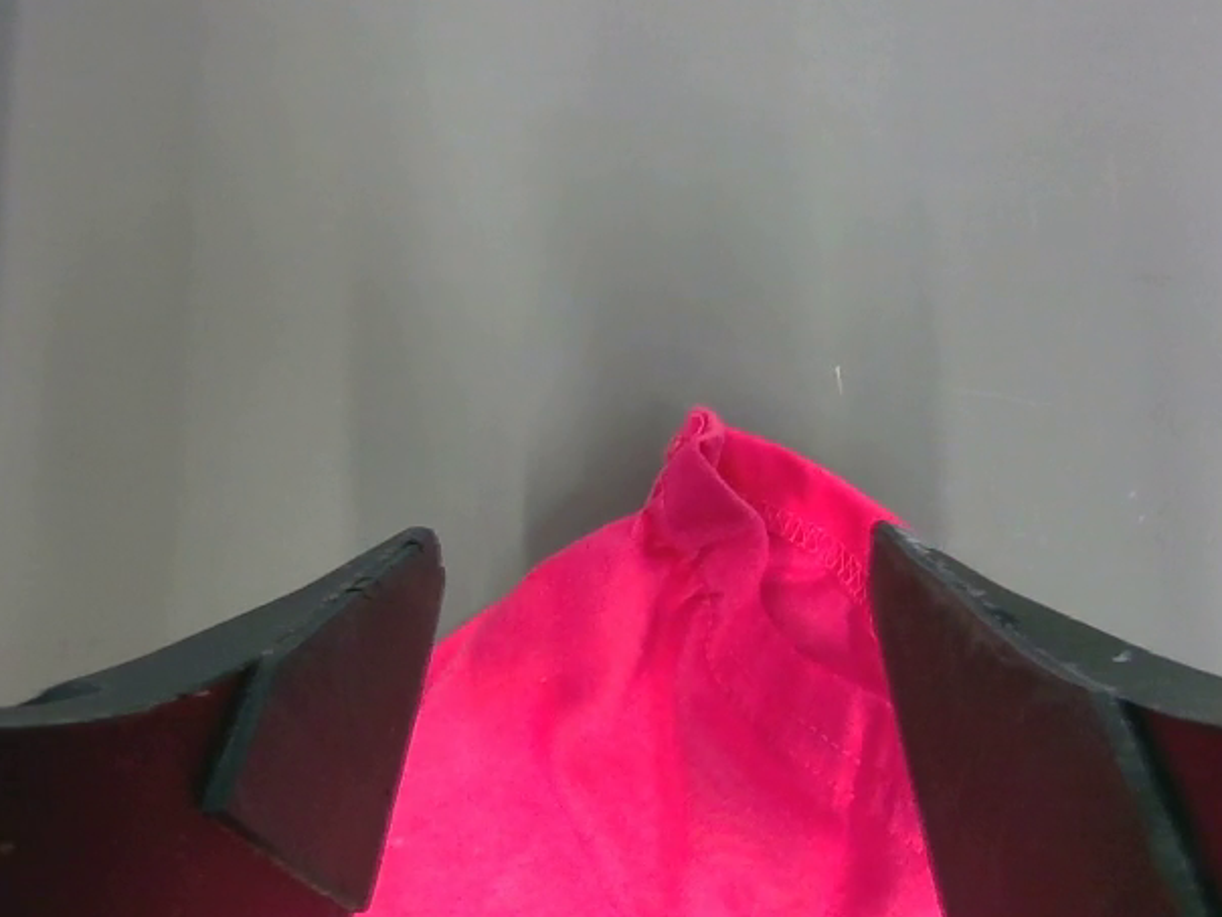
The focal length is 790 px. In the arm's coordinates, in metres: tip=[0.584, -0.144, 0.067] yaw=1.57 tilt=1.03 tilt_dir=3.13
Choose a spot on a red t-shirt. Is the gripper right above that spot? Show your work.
Red t-shirt: at (656, 741)
Going straight down, the gripper lands at: (649, 548)
Offset right in the image: about 0.002 m
Offset up in the image: about -0.041 m
Image right, in the arm's axes = (cos(yaw), sin(yaw)) = (cos(1.57), sin(1.57)) = (0.001, 1.000)
Image up, in the arm's axes = (-sin(yaw), cos(yaw)) = (-1.000, 0.001)
Move = offset right * image right + offset up * image up = 0.002 * (0.001, 1.000) + (-0.041) * (-1.000, 0.001) = (0.041, 0.002) m
New position = tip + move = (0.584, -0.144) + (0.041, 0.002) = (0.625, -0.142) m
Length of the move = sqrt(0.041^2 + 0.002^2) = 0.041 m
Lined up (within 0.02 m)? 0.041 >= 0.02, so no
